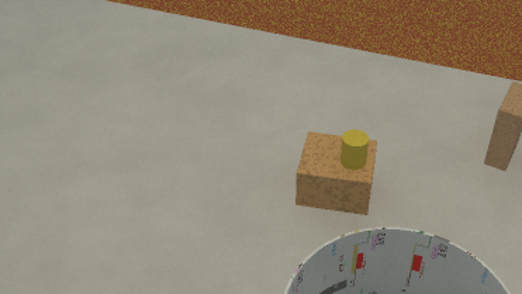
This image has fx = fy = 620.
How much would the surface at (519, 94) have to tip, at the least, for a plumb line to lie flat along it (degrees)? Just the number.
90

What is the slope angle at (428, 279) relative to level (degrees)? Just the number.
90

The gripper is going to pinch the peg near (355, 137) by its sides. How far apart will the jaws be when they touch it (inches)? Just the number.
0.9

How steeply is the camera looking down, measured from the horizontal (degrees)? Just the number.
40

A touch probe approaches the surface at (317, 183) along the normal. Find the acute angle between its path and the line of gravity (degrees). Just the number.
89

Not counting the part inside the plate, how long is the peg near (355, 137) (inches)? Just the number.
1.0

